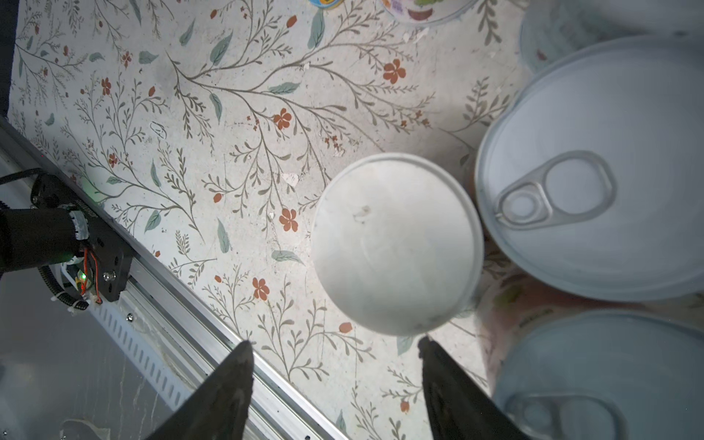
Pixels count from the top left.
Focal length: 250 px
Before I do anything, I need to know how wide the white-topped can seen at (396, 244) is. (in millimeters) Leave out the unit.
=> 65
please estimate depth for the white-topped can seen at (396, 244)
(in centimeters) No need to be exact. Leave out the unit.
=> 9
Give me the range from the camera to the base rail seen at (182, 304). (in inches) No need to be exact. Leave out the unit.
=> 10
